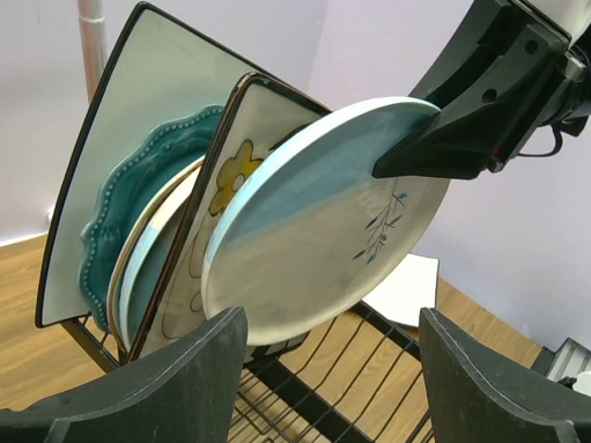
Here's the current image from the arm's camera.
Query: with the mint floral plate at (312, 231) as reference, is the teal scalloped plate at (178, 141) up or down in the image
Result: Up
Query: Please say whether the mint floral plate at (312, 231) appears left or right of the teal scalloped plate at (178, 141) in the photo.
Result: Right
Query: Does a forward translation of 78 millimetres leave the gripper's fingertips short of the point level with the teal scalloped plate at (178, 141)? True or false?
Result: True
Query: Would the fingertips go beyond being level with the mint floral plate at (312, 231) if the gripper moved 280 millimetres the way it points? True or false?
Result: True
